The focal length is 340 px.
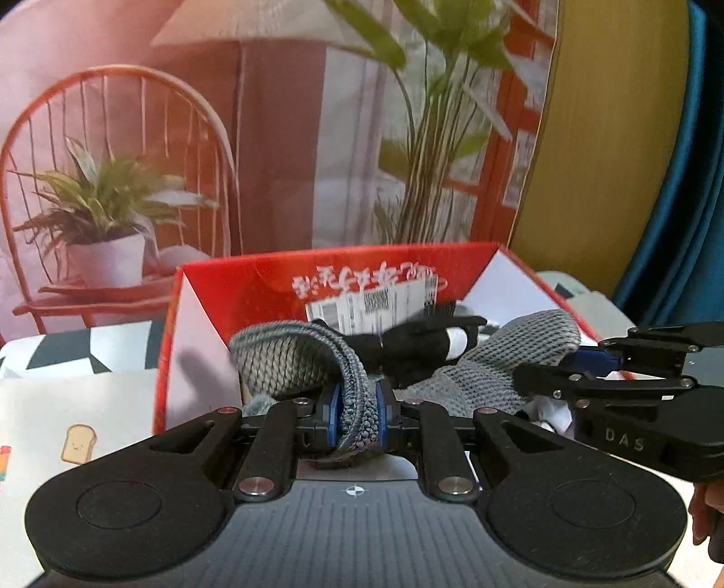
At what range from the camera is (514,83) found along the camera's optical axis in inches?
16.06

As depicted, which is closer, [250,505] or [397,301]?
[250,505]

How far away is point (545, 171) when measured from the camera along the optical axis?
0.510m

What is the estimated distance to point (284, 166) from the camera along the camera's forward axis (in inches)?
16.54

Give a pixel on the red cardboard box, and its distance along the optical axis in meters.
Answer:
(254, 280), 0.262 meters

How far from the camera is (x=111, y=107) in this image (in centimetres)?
28.4

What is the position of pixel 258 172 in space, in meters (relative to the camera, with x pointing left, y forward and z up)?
(0.127, 0.413, 0.176)

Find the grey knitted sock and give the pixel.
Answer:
(312, 358)

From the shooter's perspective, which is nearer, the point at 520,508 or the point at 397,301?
the point at 520,508

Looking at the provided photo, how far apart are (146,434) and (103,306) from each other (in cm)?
32.2

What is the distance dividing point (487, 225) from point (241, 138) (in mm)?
437

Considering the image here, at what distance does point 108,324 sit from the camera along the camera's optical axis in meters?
0.467

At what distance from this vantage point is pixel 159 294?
0.473 m

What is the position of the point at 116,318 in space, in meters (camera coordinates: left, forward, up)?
(0.399, 0.468, -0.024)

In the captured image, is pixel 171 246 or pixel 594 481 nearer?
pixel 594 481

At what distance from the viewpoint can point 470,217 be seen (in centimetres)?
55.2

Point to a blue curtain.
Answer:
(674, 180)

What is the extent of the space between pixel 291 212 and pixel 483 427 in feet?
1.427

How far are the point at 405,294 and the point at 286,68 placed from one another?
0.310 metres

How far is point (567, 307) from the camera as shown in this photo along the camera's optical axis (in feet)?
0.796
